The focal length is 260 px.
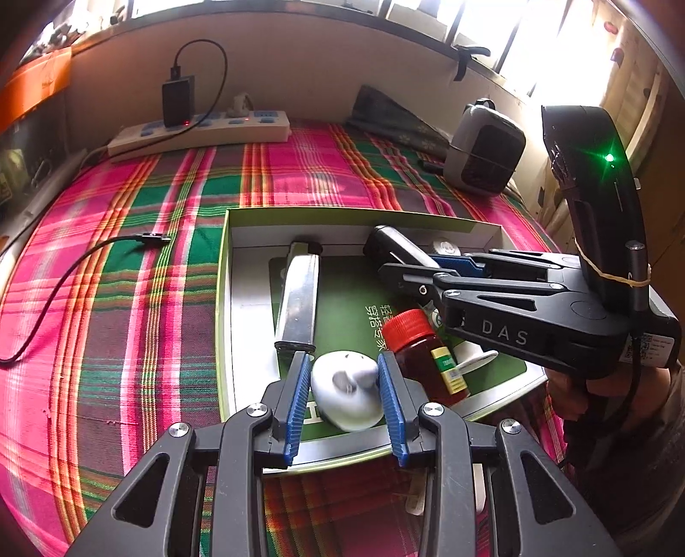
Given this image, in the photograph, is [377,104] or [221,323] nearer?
[221,323]

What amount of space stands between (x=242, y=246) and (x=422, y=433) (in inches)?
6.22

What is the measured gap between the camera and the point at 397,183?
292 mm

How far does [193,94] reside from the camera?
0.770 ft

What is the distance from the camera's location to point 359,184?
0.857ft

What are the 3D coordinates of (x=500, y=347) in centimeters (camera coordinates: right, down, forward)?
(6.0, 2.1, 8.5)

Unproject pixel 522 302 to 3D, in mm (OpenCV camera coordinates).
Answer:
(71, 4, 87)

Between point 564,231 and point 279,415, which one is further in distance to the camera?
point 564,231

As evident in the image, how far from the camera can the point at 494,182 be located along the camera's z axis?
0.32 m

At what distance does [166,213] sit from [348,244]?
0.16 m

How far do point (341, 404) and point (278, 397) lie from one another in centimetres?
3.2

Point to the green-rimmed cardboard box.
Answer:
(223, 274)

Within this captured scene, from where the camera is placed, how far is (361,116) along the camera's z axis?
1.261 feet

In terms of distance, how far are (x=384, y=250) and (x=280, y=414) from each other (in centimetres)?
12.7

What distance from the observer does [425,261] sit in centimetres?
16.5

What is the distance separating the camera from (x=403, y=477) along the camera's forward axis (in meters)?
0.11

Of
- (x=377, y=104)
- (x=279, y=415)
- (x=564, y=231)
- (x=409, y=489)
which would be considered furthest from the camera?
(x=564, y=231)

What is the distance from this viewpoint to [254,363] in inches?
5.16
